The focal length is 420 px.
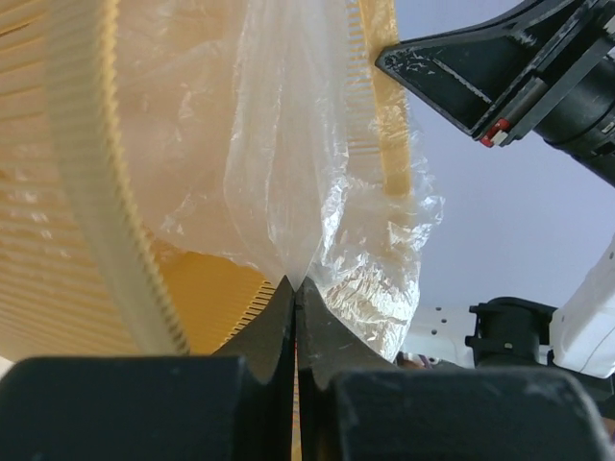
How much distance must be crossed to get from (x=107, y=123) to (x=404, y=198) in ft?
0.788

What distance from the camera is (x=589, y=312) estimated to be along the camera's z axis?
399mm

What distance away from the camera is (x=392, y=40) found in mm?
282

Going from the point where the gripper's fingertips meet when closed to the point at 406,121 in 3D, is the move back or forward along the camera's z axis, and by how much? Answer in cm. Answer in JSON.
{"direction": "forward", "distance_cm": 15.7}

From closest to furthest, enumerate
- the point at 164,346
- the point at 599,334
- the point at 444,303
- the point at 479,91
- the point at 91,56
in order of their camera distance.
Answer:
1. the point at 91,56
2. the point at 164,346
3. the point at 479,91
4. the point at 599,334
5. the point at 444,303

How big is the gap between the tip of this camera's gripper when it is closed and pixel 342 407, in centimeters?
11.6

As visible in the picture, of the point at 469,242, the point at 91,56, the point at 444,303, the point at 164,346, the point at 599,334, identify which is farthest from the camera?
the point at 444,303

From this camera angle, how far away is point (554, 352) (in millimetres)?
453

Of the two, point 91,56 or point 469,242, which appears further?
point 469,242

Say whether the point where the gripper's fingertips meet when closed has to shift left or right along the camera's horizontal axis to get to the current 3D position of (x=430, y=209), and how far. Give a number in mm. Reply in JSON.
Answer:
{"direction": "right", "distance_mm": 96}

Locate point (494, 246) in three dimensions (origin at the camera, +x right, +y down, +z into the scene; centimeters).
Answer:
(35.6, 3.0, 79.8)

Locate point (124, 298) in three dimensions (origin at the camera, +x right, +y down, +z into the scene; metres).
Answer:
(-0.052, 0.019, 0.116)

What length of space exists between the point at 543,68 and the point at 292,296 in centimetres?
23.0

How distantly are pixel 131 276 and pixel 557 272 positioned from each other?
0.840 m

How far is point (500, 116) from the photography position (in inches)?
10.59

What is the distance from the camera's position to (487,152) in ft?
2.363

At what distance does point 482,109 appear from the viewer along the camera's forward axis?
27.8cm

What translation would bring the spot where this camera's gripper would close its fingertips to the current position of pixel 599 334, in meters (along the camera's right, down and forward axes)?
(0.285, 0.081, 0.255)

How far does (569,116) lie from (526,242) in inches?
22.12

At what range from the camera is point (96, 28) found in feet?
0.310

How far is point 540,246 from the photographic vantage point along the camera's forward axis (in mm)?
763

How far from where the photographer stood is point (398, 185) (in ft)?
1.013

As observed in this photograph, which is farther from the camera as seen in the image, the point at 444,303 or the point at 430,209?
the point at 444,303

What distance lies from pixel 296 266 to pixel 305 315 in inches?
1.58

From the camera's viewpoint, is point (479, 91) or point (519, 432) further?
point (479, 91)

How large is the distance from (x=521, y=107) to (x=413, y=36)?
47.8 cm

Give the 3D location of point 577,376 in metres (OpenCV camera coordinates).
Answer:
(0.283, 0.154, 0.439)
